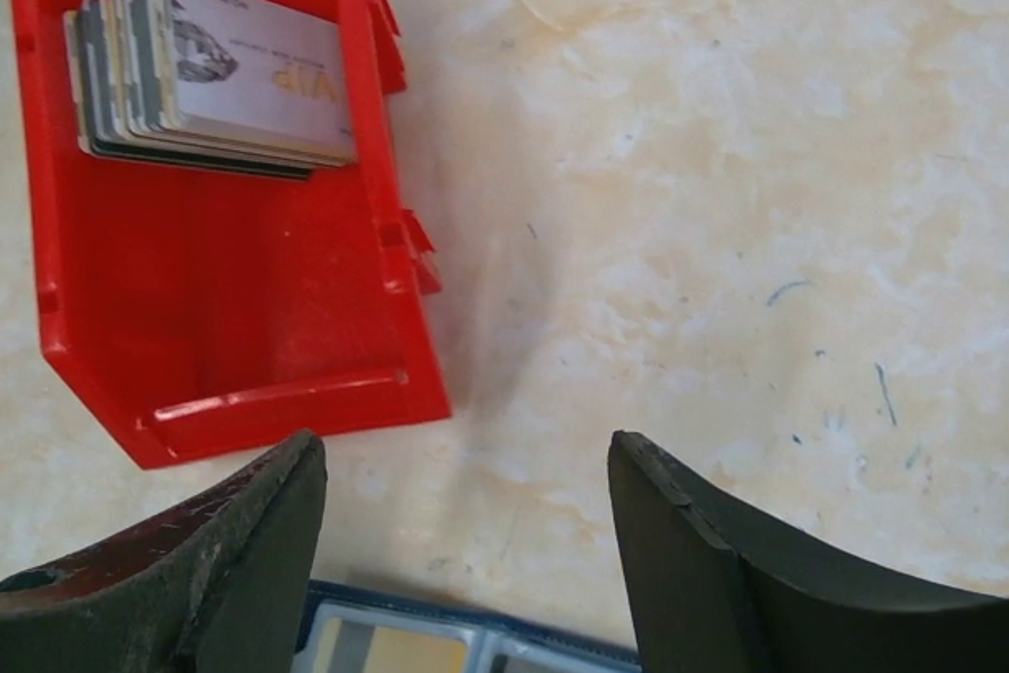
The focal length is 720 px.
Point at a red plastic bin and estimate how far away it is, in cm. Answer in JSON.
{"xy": [233, 284], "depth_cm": 30.0}
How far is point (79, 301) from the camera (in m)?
0.232
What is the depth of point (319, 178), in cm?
30.3
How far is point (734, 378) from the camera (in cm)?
28.2
